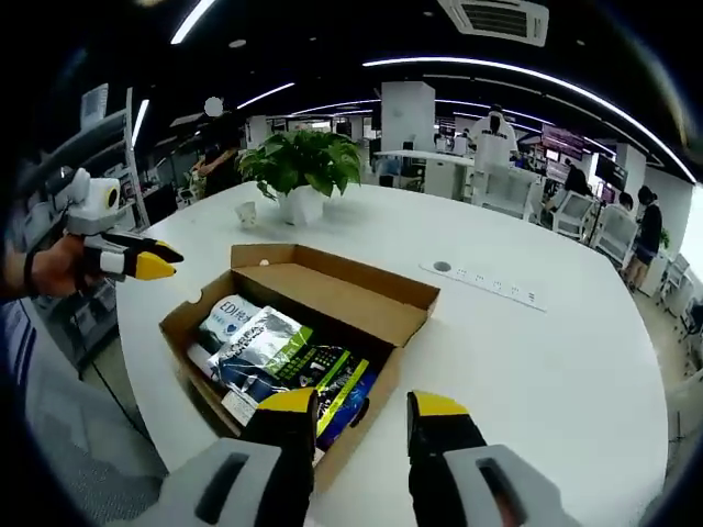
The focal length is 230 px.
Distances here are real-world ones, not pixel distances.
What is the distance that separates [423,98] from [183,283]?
5789mm

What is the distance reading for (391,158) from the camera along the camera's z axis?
389.6cm

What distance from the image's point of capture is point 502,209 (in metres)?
1.664

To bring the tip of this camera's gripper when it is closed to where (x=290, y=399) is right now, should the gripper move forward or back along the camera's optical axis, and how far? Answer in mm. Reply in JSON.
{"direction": "back", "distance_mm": 41}

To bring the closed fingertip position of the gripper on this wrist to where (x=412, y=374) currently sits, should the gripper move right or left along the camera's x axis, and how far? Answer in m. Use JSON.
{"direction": "right", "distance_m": 0.055}

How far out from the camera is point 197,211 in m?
1.014

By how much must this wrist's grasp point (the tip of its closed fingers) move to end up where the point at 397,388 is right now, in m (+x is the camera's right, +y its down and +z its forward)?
(0.033, 0.075, 0.136)

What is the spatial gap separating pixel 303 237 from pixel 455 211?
0.563 metres

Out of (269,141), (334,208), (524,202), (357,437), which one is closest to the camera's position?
(357,437)

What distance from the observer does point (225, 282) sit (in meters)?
0.325

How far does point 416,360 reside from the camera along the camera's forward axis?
0.973 feet

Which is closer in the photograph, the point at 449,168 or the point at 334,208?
the point at 334,208

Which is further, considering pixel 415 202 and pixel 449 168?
pixel 449 168

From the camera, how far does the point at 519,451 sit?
0.551ft

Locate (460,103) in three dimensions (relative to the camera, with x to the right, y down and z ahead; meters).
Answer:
(2.608, -4.719, 4.313)

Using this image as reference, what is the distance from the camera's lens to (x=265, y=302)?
307 mm

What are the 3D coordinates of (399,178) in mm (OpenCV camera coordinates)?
(702, -1945, 3959)

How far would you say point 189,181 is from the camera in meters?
3.624

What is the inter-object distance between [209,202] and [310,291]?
130.2cm

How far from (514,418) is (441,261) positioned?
1.204 feet

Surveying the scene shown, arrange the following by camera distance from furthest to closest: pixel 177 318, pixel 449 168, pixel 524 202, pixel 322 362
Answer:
pixel 449 168, pixel 524 202, pixel 177 318, pixel 322 362

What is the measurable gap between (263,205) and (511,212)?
6.184 ft

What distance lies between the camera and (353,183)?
1.154m

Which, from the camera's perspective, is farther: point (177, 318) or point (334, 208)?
point (334, 208)

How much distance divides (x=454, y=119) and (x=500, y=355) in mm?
6858

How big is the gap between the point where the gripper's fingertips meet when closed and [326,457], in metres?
0.089

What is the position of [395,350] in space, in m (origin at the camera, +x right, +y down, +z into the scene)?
(0.032, 0.062, 0.205)
